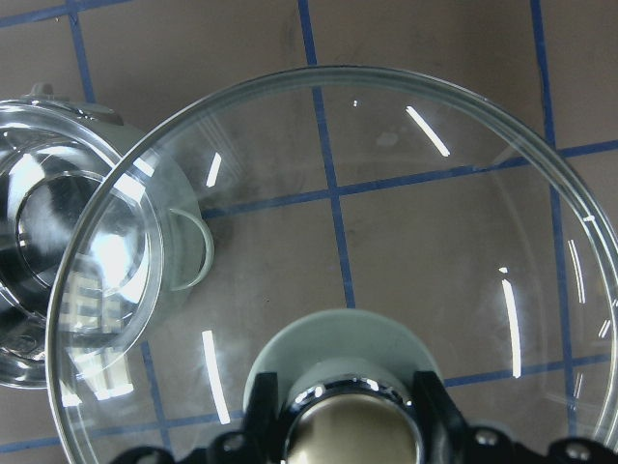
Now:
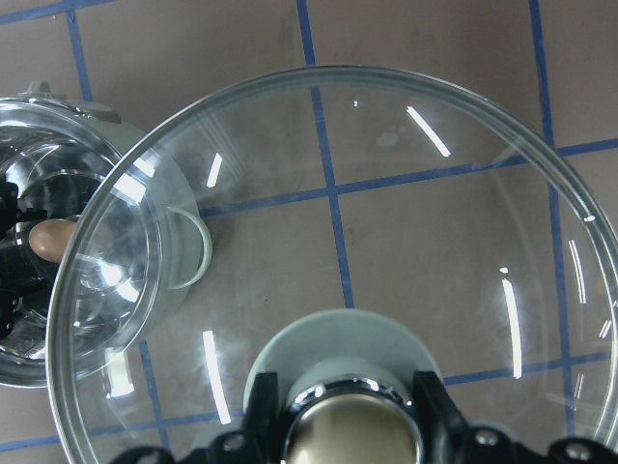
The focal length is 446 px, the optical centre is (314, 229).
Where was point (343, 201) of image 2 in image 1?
[344, 202]
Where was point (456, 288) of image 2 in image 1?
[456, 289]
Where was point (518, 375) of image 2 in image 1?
[517, 374]
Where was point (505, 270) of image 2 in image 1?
[505, 270]
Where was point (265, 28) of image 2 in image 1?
[266, 30]
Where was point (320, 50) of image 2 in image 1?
[321, 52]
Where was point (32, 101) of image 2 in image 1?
[35, 103]
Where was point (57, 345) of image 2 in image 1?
moved
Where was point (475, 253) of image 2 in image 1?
[476, 254]
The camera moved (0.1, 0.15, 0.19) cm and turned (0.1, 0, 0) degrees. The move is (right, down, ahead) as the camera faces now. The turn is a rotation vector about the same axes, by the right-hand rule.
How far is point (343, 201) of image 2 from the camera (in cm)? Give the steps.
Same point in image 1: (344, 202)
Lens distortion: small
Corrected for the turn = (344, 202) rotated by (-0.1, 0, 0) degrees = (344, 203)
Parallax in y = 203 − 201 = 2 px, too small to triangulate
Estimated depth ≈ 48.7 cm
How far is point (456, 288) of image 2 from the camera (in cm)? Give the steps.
Same point in image 1: (456, 289)
Lens distortion: small
Corrected for the turn = (456, 289) rotated by (-0.1, 0, 0) degrees = (456, 290)
Parallax in y = 290 − 288 = 2 px, too small to triangulate
Estimated depth ≈ 49.7 cm
